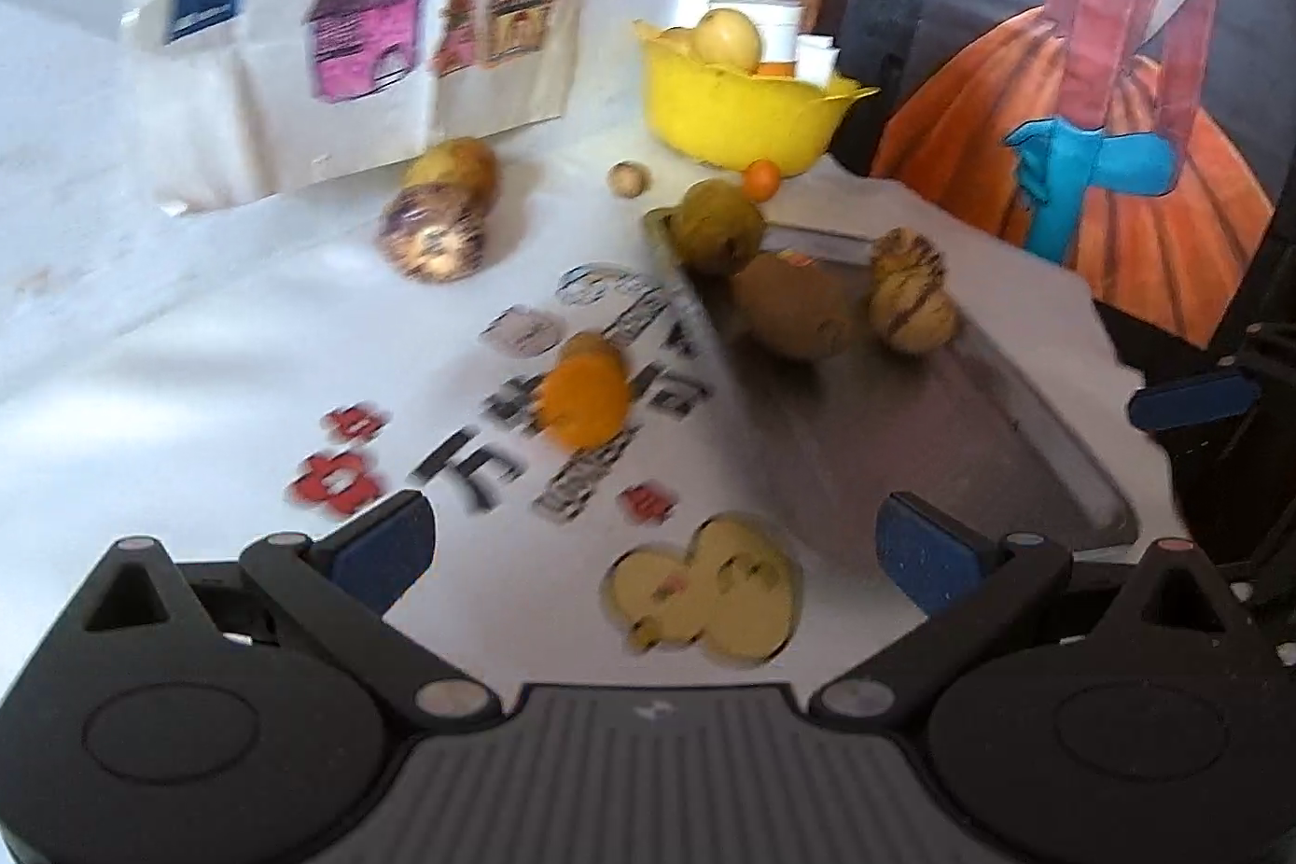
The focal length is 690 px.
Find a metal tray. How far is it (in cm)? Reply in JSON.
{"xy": [956, 430], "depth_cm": 32.1}
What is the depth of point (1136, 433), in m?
0.356
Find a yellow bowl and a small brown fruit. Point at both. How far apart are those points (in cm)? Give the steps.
Yellow bowl: pixel (729, 118), depth ≈ 53.2 cm
Small brown fruit: pixel (790, 303), depth ≈ 31.7 cm
Gap in the image plane ≈ 15.6 cm
Depth gap = 53.2 − 31.7 = 21.5 cm
Total distance = √(gap in the image plane² + depth gap²) = √(15.6² + 21.5²) = 26.6 cm
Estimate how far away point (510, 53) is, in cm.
42.9
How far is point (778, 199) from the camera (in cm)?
56.1
